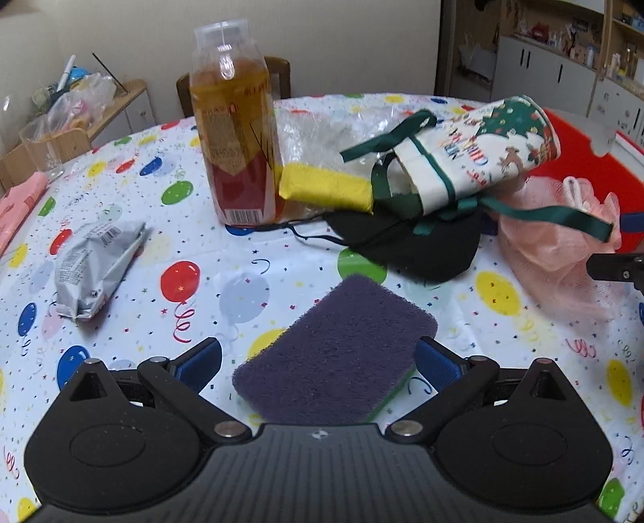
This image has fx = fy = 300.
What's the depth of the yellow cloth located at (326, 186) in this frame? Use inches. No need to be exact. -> 10 in
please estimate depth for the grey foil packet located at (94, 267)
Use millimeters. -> 215 mm
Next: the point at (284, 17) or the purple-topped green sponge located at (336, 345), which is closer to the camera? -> the purple-topped green sponge located at (336, 345)
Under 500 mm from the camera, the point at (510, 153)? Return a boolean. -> true
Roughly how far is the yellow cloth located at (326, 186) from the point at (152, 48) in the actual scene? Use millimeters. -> 1131 mm
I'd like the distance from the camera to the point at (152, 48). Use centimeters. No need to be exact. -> 79 cm
